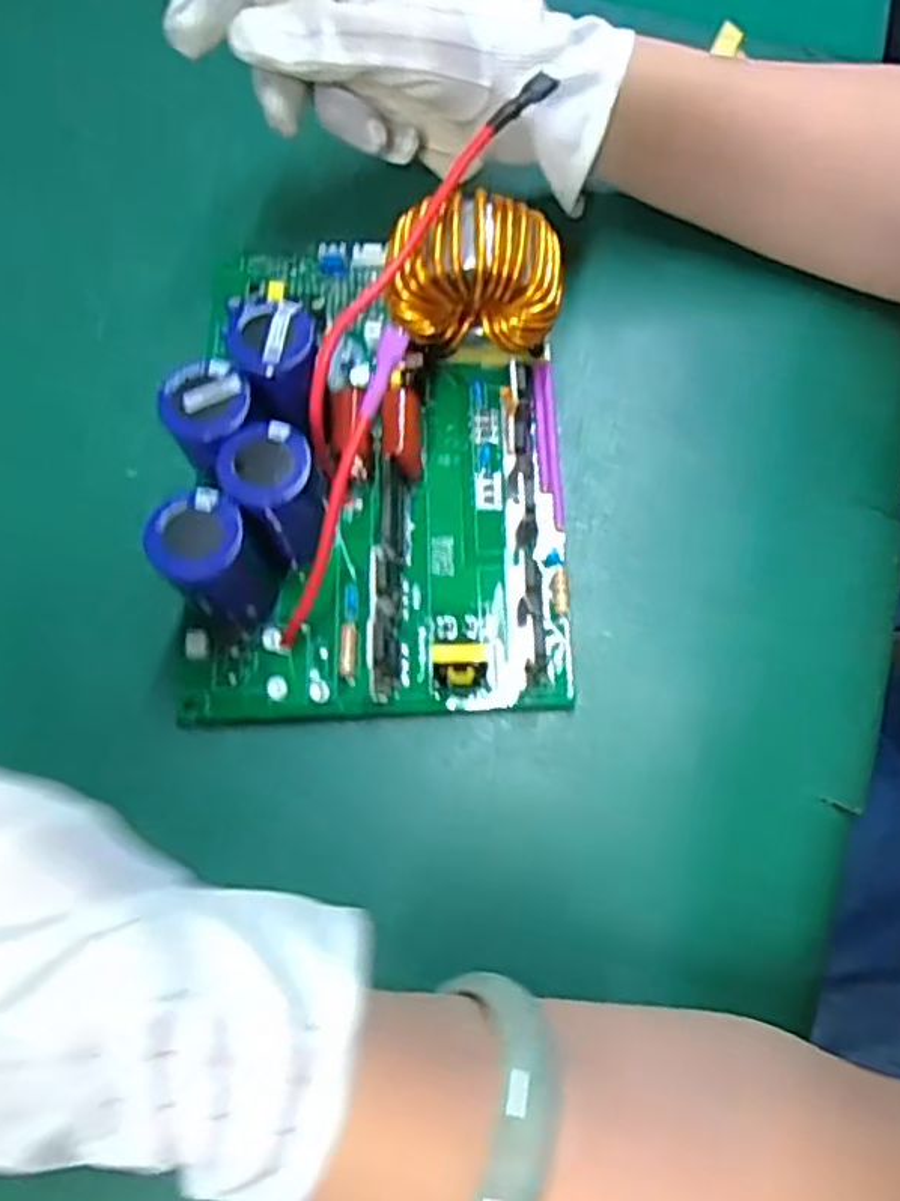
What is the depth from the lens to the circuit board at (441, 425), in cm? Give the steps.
Opposite edges: (465, 150), (461, 712)
Real span parallel to the image plane ≈ 19.9 cm
Apparent span = √((465 − 461)² + (712 − 150)²) = 562 px
Focal length ≈ 840 px
Distance = focal length × real span ÷ apparent span = 840 × 19.9 ÷ 562 = 29.7 cm
